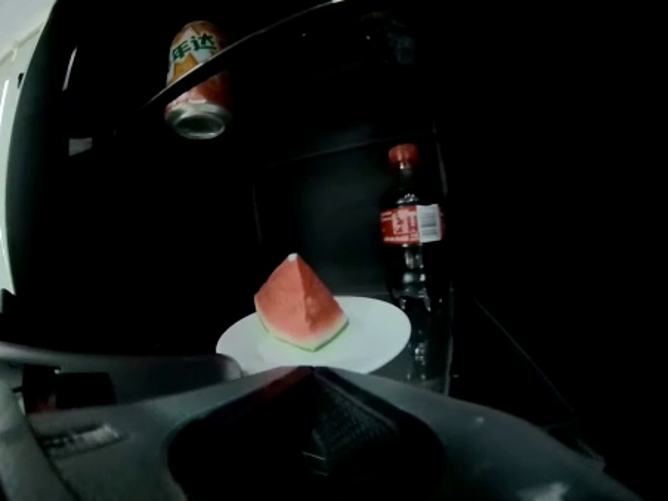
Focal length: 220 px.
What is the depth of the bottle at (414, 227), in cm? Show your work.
Physical size ~ 5.1 cm
Edge pixels: (381, 230), (442, 225)
Apparent size = sqrt((442 - 381)**2 + (230 - 225)**2) = 61 px
Depth = focal length * physical size / apparent size = 220 * 5.1 / 61 = 18.4 cm
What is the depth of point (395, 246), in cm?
19.0
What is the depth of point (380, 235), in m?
0.285
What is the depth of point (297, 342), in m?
0.151
